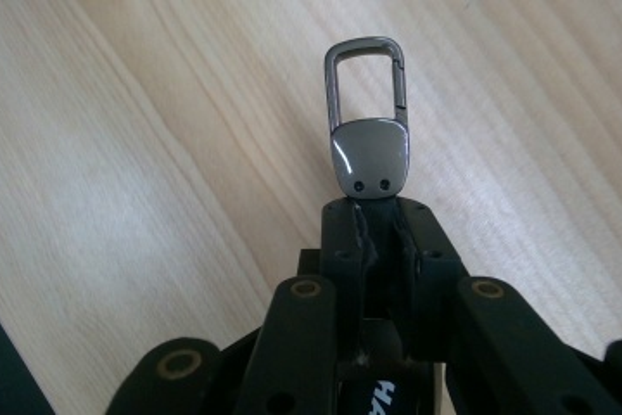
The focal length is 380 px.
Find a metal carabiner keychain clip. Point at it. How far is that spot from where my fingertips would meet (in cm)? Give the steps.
Where the fingertips would meet: at (371, 229), depth ≈ 11.2 cm
Metal carabiner keychain clip: at (368, 144), depth ≈ 8.8 cm
Forward = object depth - fingertip depth = 8.8 - 11.2 = -2.4 cm
Right of the fingertips ≈ -0.2 cm
Down from the fingertips ≈ -2.1 cm
Straight-line distance = √(forward² + right² + down²) = √((-2.4)² + (-0.2)² + (-2.1)²) = 3.2 cm
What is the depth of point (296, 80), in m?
0.135
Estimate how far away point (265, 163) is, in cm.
13.4
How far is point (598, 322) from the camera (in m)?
0.132
